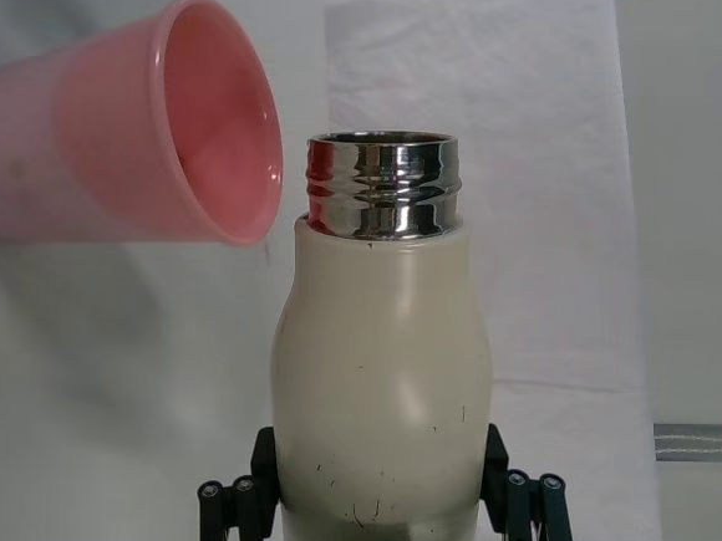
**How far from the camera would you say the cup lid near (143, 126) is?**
~4 in

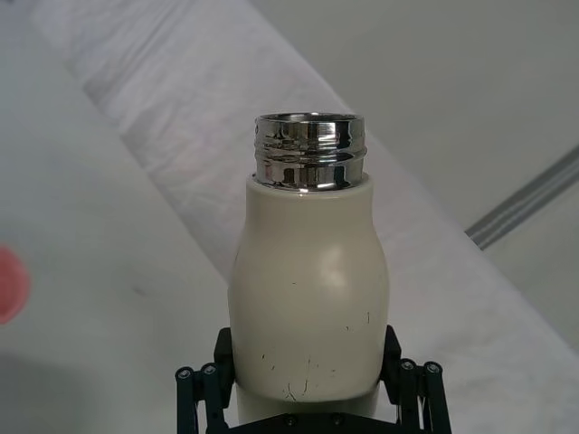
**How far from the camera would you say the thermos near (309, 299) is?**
~5 in

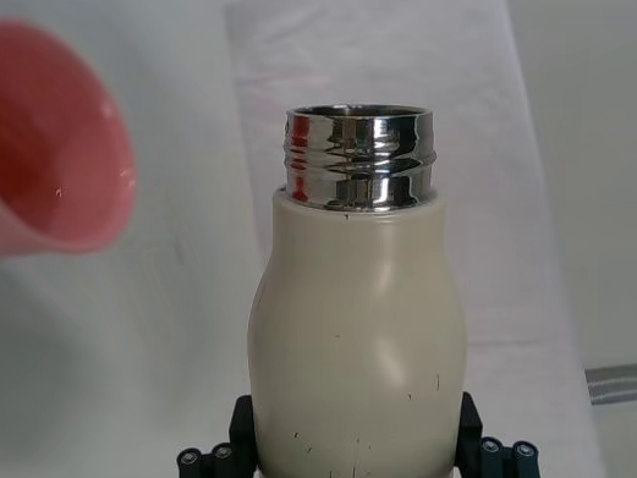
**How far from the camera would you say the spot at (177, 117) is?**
~16 in

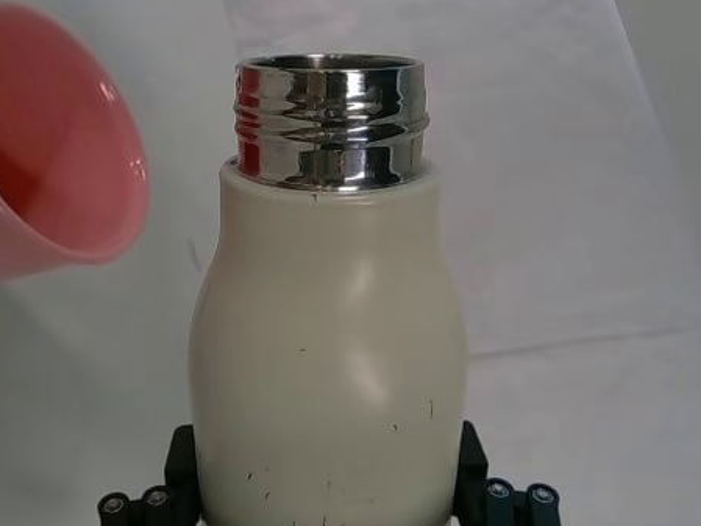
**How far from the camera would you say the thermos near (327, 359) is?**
~5 in

